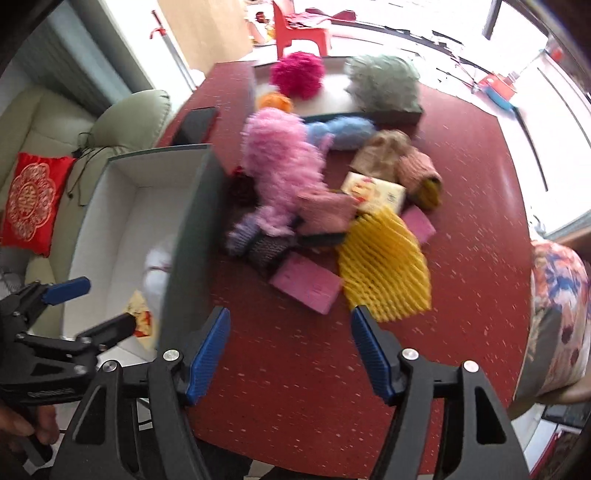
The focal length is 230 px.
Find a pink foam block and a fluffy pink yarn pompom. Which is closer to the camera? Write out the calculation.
Pink foam block: pixel (310, 284), depth ≈ 24.4 cm
Fluffy pink yarn pompom: pixel (298, 74), depth ≈ 28.7 cm
Comparison: 24.4 < 28.7
Closer: pink foam block
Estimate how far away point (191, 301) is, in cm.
23.1
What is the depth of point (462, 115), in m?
0.32
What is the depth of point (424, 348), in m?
0.23
